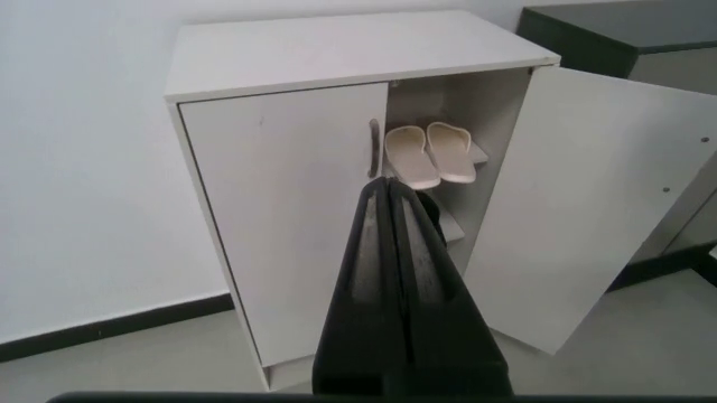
Question: Which is closer: the white cabinet at <336, 50>, the white slippers at <437, 153>?
Answer: The white cabinet

Question: will need to grip the white slippers at <437, 153>, how wide is it
Roughly is fine. Don't use digits.
Answer: One hundred thirty-four millimetres

